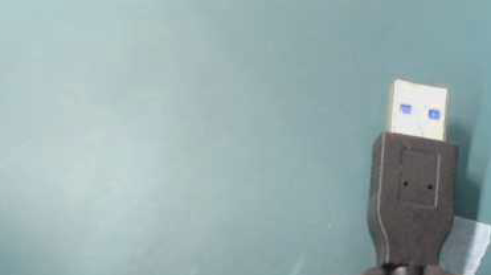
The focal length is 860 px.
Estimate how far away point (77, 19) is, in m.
0.179
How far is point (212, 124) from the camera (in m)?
0.172
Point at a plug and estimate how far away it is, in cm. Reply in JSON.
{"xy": [412, 185], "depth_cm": 15.9}
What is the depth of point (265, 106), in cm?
17.2
